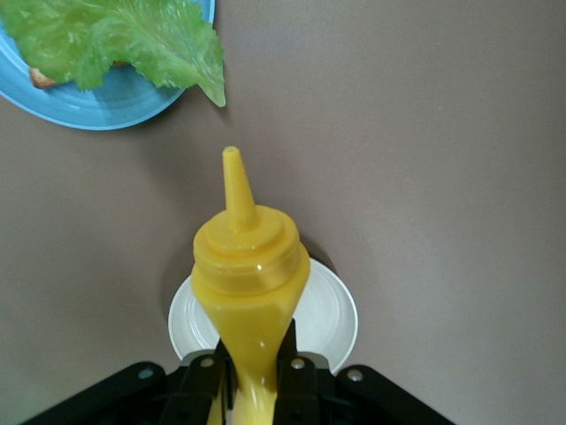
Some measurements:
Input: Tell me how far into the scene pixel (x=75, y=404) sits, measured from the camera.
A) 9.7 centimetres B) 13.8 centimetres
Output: A)
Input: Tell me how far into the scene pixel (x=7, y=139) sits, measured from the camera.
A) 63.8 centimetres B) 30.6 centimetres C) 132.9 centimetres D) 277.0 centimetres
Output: B)
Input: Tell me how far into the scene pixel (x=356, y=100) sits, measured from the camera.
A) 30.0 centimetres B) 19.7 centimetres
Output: A)
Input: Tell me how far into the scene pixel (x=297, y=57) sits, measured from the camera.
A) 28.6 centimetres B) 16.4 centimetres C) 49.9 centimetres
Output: A)
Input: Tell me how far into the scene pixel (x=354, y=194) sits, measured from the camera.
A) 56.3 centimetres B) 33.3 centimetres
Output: B)
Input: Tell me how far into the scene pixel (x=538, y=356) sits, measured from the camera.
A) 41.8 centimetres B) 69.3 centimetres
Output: A)
